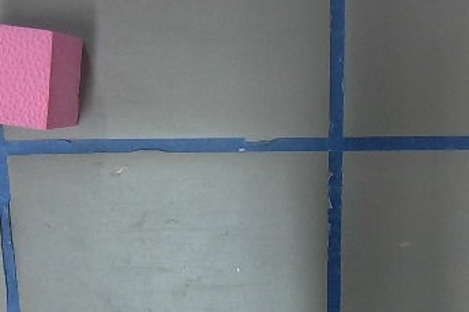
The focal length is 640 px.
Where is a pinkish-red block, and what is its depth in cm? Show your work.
Position in the image: (14, 72)
Edge pixels: (8, 125), (21, 27)
Size in the image = √((21 − 8)² + (125 − 27)²) = 99 px
Actual size ≈ 5.8 cm
Depth = focal length × actual size / size in the image = 640 × 5.8 / 99 = 37.5 cm
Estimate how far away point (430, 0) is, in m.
0.43
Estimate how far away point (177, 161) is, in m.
0.45
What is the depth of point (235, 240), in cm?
46.6
